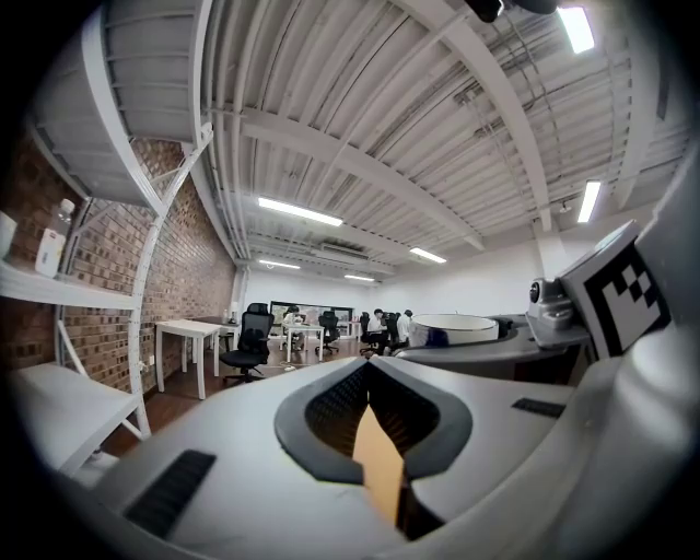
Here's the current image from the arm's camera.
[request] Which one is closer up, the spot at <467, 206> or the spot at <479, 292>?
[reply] The spot at <467, 206>.
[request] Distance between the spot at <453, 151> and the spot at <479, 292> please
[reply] About 3.2 meters.
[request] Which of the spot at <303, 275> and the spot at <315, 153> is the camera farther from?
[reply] The spot at <303, 275>.
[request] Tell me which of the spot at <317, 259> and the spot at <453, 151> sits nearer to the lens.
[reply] The spot at <453, 151>.
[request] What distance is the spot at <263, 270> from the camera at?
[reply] About 4.0 meters.
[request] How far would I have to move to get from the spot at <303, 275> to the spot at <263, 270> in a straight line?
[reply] About 1.1 meters.
